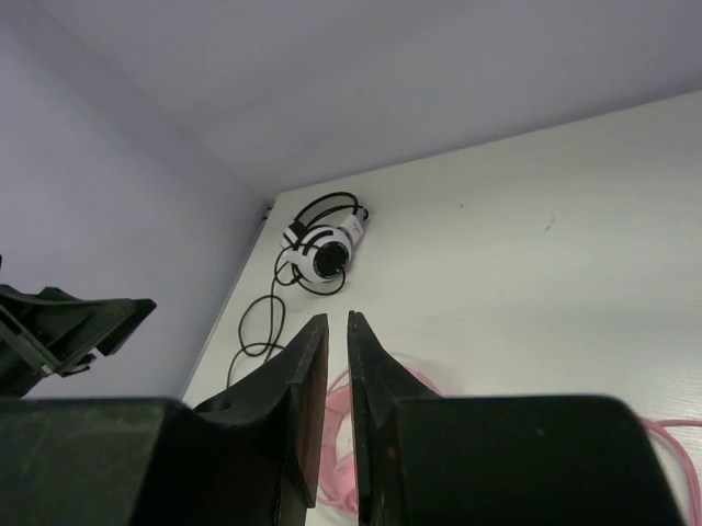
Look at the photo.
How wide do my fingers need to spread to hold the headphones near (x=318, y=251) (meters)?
0.120 m
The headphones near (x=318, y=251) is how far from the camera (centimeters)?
68.8 cm
